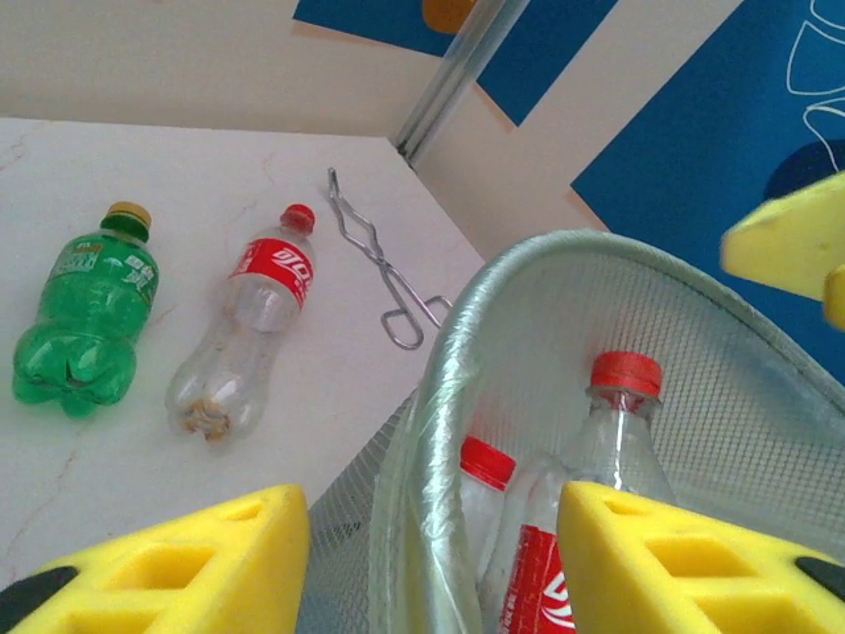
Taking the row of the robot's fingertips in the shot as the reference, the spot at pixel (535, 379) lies above it.
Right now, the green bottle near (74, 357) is 27.4 centimetres from the gripper tips.
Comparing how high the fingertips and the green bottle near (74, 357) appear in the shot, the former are lower.
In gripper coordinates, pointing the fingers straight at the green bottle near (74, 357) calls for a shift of 19.7 centimetres left and 7.2 centimetres down.
